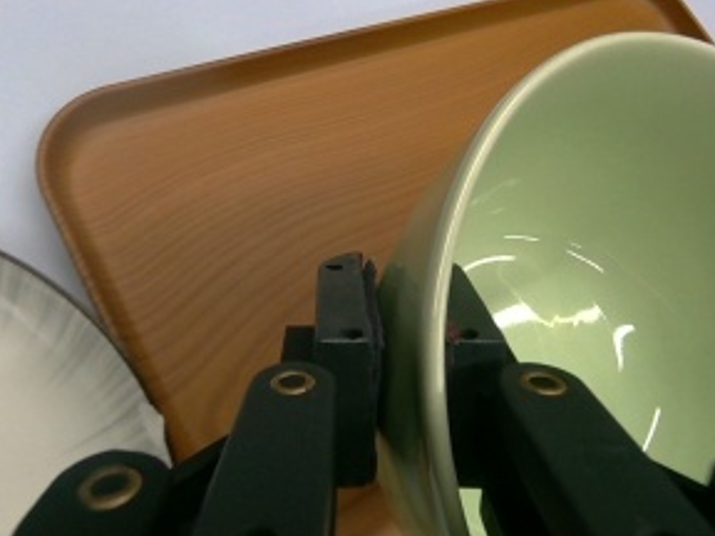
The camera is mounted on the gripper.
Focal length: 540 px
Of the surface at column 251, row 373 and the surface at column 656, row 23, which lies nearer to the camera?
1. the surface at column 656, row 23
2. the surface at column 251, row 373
2.

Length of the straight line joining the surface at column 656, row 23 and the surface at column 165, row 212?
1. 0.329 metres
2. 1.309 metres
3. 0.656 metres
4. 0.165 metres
1.

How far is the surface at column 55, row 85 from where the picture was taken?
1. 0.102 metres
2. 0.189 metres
2.

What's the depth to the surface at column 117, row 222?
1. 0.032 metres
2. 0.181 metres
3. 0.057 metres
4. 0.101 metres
2.

